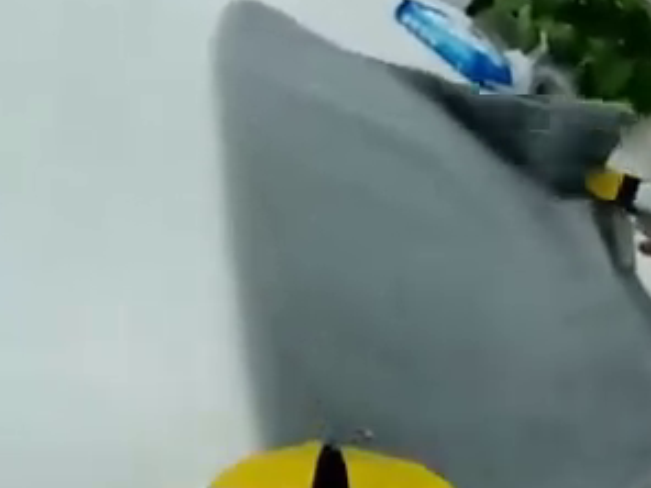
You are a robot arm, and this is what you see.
Operator: Distance between pixel (27,135) and the towel located at (436,315) please
In cm, please. A rough figure will do. Just the number.
Robot: 17
Operator: is the towel located at (436,315) closer than 41 cm to the camera
Robot: yep
Operator: Calculate the distance from pixel (113,475) to pixel (320,122). In cm, please. A rough figure will do. Just the number.
Robot: 19
Operator: Find the real distance, not the image one, between pixel (262,464) and pixel (20,198). In cm, please. A rough figure will do. Just the number.
Robot: 11
